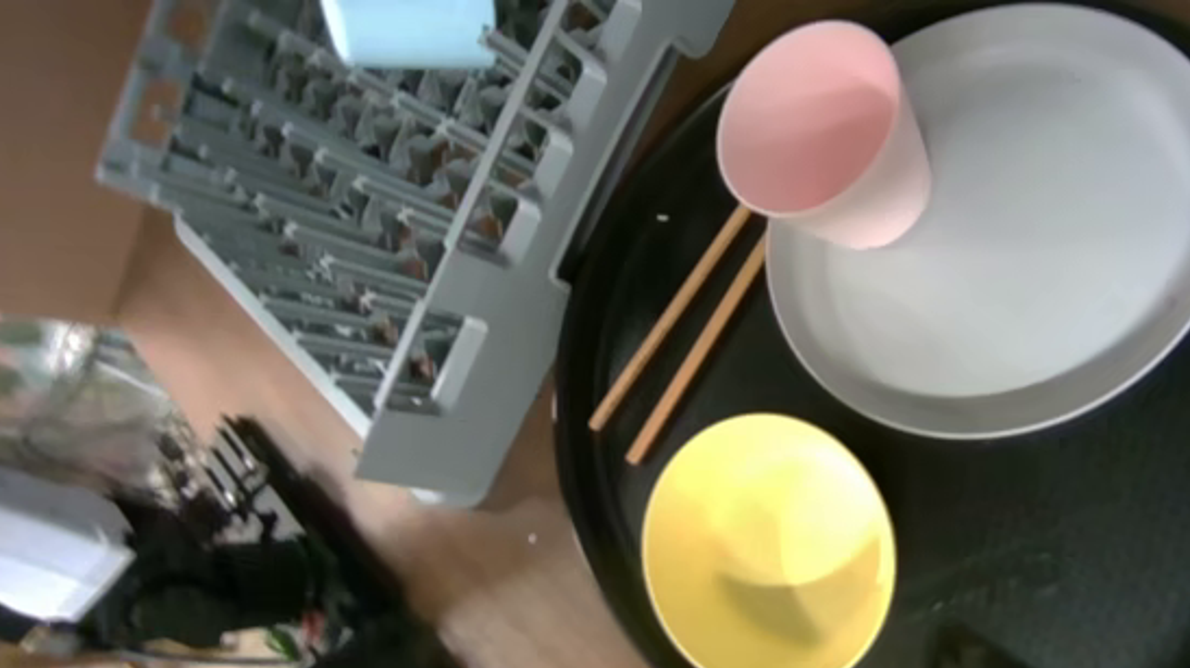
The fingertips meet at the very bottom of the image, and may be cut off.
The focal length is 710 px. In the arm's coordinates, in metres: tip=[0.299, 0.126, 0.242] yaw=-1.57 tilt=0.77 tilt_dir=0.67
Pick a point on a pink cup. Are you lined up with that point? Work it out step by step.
Pink cup: at (819, 140)
Going straight down, the gripper lands at: (966, 546)
Offset right in the image ≈ -0.049 m
Offset up in the image ≈ 0.183 m
Image right, in the arm's axes = (cos(yaw), sin(yaw)) = (cos(-1.57), sin(-1.57)) = (0.001, -1.000)
Image up, in the arm's axes = (-sin(yaw), cos(yaw)) = (1.000, 0.001)
Move = offset right * image right + offset up * image up = -0.049 * (0.001, -1.000) + 0.183 * (1.000, 0.001) = (0.183, 0.049) m
New position = tip + move = (0.299, 0.126) + (0.183, 0.049) = (0.482, 0.175) m
Length of the move = sqrt(0.183^2 + 0.049^2) = 0.189 m
Lined up (within 0.02 m)? 0.189 >= 0.02, so no
